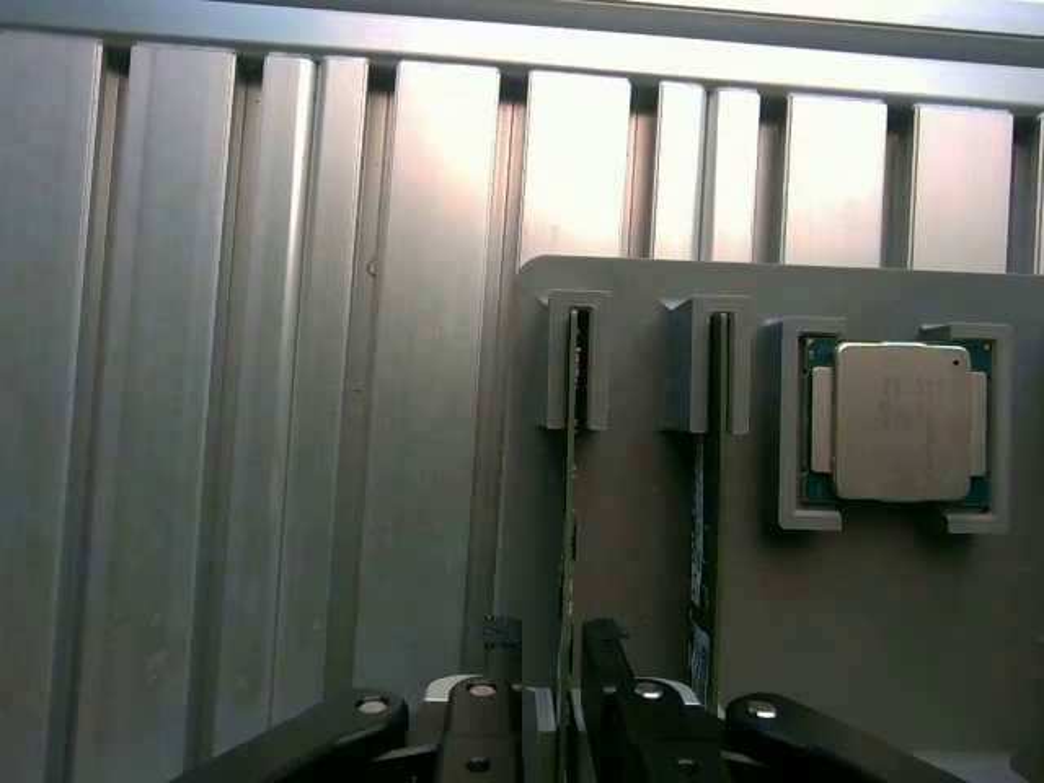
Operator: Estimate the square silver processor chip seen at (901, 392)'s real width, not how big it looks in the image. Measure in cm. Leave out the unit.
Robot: 4
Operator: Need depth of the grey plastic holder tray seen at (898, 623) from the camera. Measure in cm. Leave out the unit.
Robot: 19
